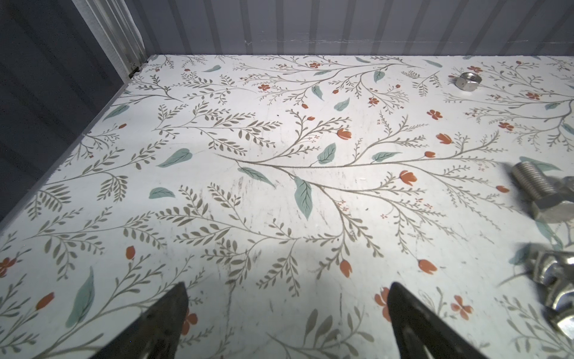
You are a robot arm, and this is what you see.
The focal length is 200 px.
**Where do I need to move, side to side and up and down, to be pointing at the lone nut at (468,82)? Answer in a sentence.**
Move 23.8 centimeters to the right and 7.7 centimeters up to align with the lone nut at (468,82).

**Would moving the gripper 30 centimeters in its pointing direction leave it still before the lone nut at (468,82)? Yes or no?**
No

